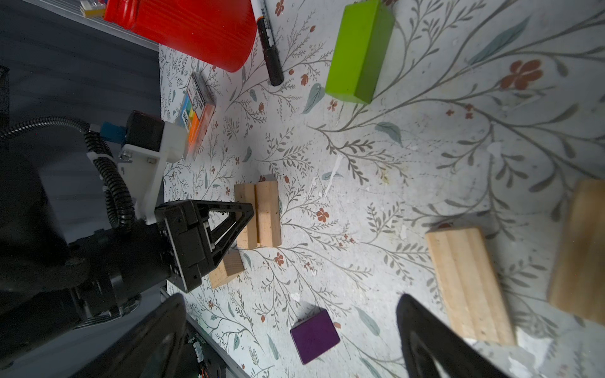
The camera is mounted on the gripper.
In the pointing direction, the distance still to close between the jaws and the purple block located at (314, 335) is 6 centimeters.
Using the gripper's own axes, the move from the fingertips to the black marker located at (268, 42) is 2 centimeters to the left, 12 centimeters up and 24 centimeters forward.
Getting the TCP in line with the purple block located at (314, 335) takes 2 centimeters to the right and 13 centimeters down.
